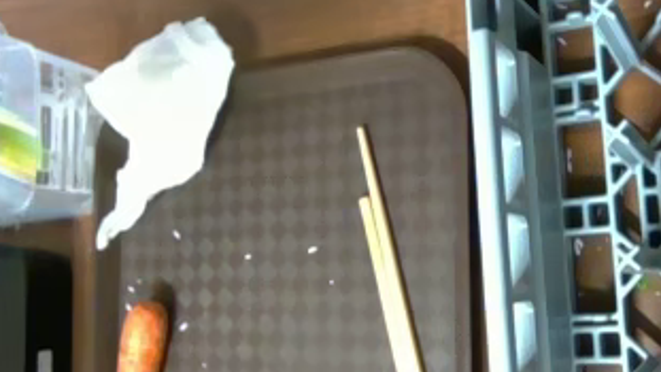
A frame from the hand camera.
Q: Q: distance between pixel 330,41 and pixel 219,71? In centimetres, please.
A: 7.6
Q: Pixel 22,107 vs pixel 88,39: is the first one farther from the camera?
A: No.
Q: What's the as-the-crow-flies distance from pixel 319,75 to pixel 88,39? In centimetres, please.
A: 23.6
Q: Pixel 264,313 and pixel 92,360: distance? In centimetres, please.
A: 16.7
